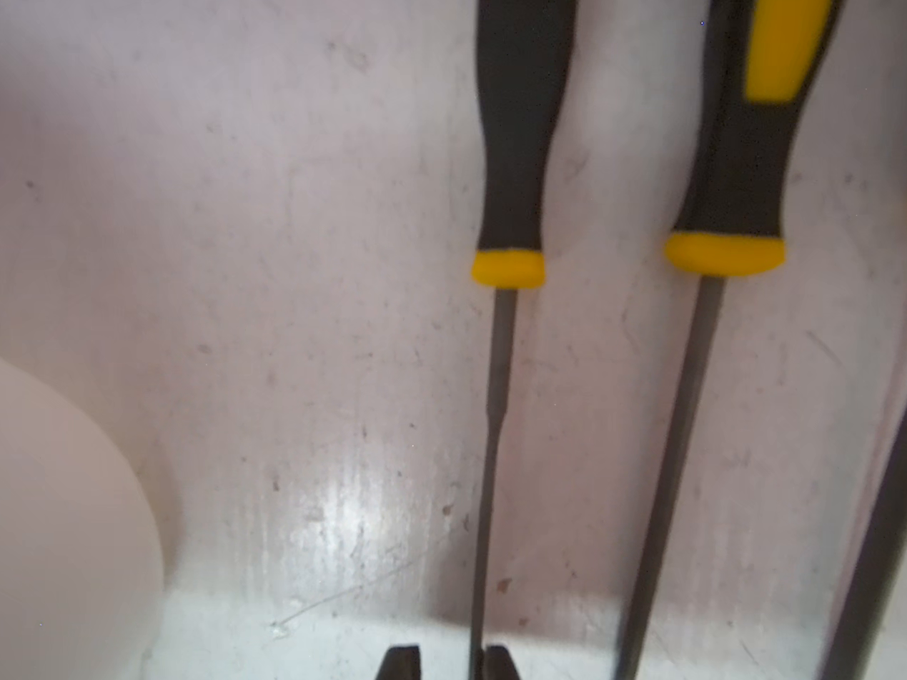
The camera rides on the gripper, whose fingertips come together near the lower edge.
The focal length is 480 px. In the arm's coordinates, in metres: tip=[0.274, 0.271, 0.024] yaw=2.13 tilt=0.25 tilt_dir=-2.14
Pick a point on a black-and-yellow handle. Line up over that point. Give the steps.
Black-and-yellow handle: pixel (772, 14)
Spot straight below the gripper: (467, 622)
Gap right in the picture ≈ 0.043 m
Gap up in the picture ≈ 0.105 m
Picture right, in the arm's axes = (cos(yaw), sin(yaw)) = (cos(2.13), sin(2.13)) = (-0.531, 0.848)
Picture up, in the arm's axes = (-sin(yaw), cos(yaw)) = (-0.848, -0.531)
Move = gap right * picture right + gap up * picture up = 0.043 * (-0.531, 0.848) + 0.105 * (-0.848, -0.531) = (-0.112, -0.019) m
Target = tip + move = (0.274, 0.271) + (-0.112, -0.019) = (0.162, 0.252) m
Distance to move = sqrt((-0.112)^2 + (-0.019)^2) = 0.114 m
Lined up already (within 0.02 m)? 0.114 >= 0.02, so no
